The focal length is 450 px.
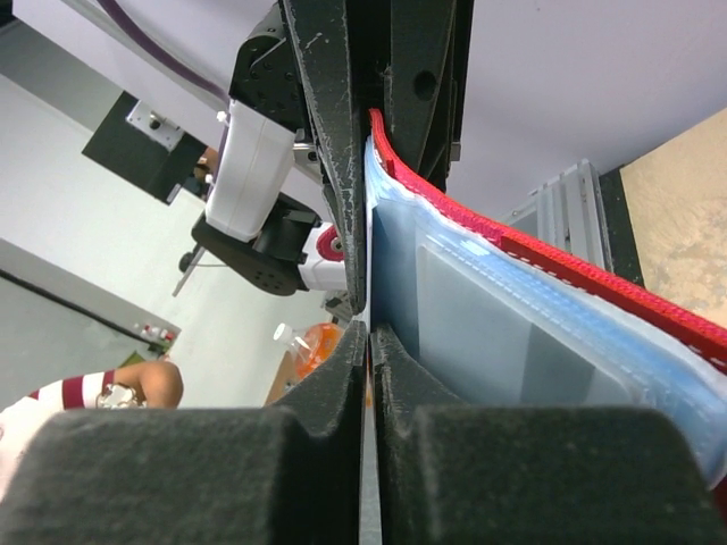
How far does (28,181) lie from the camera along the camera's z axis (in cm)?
243.8

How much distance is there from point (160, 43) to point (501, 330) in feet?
2.38

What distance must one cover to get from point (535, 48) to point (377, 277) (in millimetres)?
534

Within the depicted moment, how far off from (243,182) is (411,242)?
30.6 centimetres

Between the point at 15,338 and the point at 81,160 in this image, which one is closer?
the point at 15,338

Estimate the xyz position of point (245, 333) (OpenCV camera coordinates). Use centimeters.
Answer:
(-79.7, 34.9, 283.9)

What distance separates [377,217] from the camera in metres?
0.13

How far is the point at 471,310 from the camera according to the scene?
0.11 meters

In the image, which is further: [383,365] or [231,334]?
[231,334]

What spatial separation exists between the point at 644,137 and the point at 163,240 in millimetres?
2706

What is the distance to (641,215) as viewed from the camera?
0.52m

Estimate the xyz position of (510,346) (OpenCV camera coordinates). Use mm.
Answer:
(33, 16, 104)

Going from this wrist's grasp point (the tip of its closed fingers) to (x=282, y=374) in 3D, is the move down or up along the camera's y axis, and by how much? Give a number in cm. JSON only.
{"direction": "down", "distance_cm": 60.1}

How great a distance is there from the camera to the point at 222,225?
1.449 ft

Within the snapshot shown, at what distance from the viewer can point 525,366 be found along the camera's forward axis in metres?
0.10

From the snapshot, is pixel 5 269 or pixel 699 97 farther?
pixel 5 269

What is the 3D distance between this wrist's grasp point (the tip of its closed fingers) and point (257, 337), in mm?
2840

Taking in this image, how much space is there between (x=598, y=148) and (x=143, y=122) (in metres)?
0.99

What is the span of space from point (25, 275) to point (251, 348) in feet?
4.23

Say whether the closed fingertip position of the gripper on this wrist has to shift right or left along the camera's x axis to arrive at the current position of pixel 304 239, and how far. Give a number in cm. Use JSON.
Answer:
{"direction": "left", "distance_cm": 7.0}

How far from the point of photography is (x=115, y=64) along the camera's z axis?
0.91 metres

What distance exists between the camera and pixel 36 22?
34.54 inches

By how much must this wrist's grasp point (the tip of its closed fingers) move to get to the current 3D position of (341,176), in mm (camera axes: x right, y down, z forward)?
(-9, -52, 7)

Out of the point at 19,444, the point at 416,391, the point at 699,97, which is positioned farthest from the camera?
the point at 19,444

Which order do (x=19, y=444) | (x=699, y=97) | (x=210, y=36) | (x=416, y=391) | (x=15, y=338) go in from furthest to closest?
(x=15, y=338) → (x=19, y=444) → (x=210, y=36) → (x=699, y=97) → (x=416, y=391)

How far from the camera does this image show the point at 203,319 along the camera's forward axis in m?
2.73

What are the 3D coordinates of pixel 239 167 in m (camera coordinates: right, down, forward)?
(-0.110, -0.092, 0.370)
